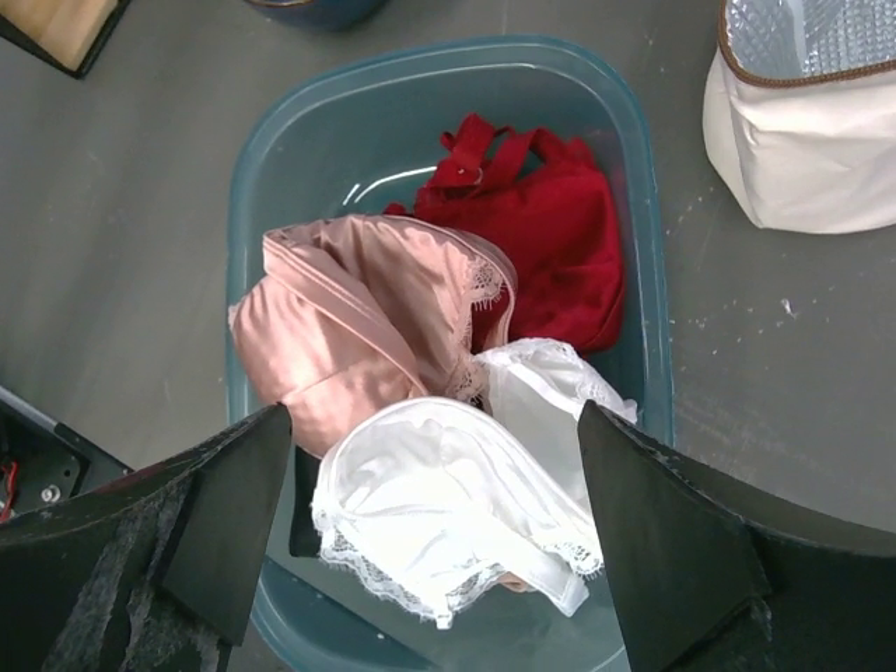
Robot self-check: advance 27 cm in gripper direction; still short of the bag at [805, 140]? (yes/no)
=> no
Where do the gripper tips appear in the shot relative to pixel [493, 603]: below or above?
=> above
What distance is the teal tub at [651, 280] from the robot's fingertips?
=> about 17.4 cm
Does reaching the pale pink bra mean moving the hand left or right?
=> left
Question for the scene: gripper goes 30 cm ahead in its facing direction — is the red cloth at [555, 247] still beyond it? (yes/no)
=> no
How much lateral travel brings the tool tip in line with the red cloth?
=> right: 6.9 cm
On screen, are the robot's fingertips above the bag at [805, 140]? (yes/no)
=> no
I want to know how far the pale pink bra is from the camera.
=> about 28.3 cm
